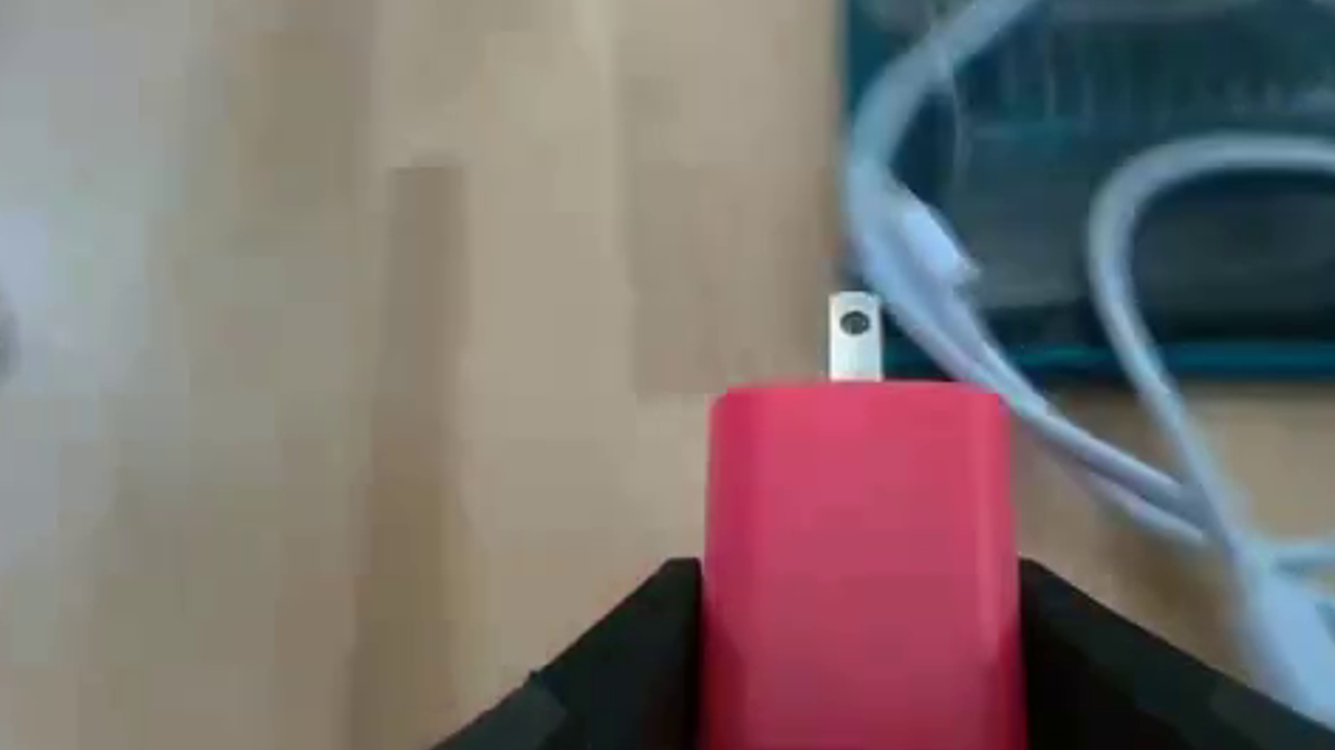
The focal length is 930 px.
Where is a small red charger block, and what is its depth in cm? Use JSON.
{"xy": [864, 646], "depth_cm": 9.0}
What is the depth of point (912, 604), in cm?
9.1
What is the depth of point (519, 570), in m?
0.134
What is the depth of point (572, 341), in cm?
15.1
